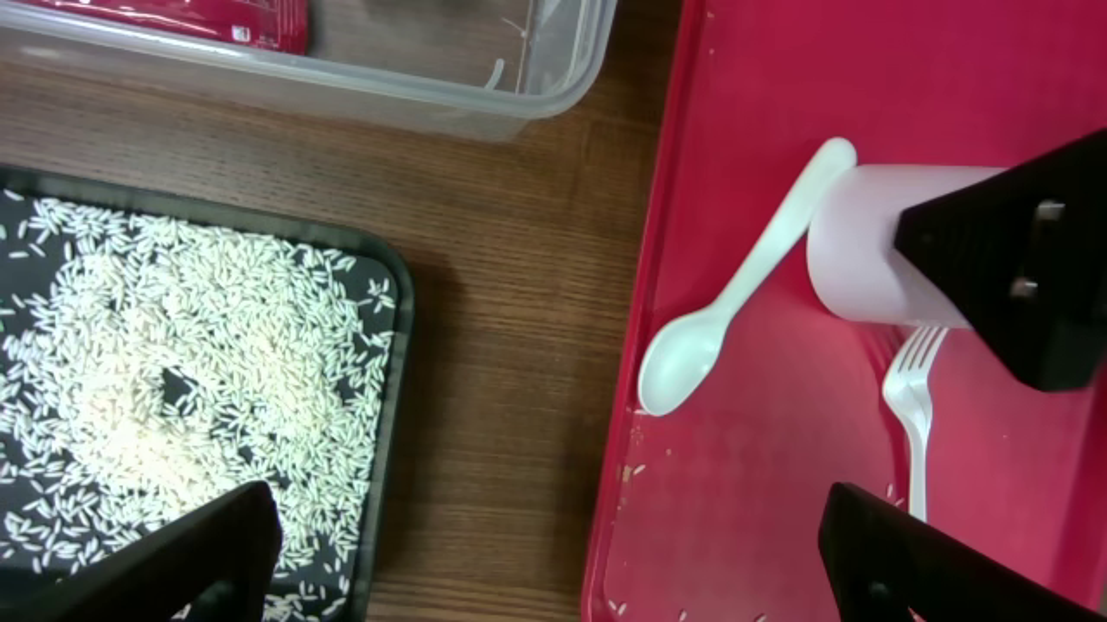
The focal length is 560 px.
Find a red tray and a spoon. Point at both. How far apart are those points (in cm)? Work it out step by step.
Red tray: at (947, 80), depth ~ 27.9 cm
Spoon: at (682, 353), depth ~ 26.0 cm
Offset across the image ~ 19.4 cm
Depth offset = 27.9 - 26.0 = 1.9 cm
Total distance = sqrt(offset across the image**2 + depth offset**2) = sqrt(19.4**2 + 1.9**2) = 19.5 cm
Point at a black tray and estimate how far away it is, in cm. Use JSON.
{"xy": [28, 182], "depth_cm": 21.0}
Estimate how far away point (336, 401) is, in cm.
23.9
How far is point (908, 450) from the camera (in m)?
0.296
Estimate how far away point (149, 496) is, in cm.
22.6
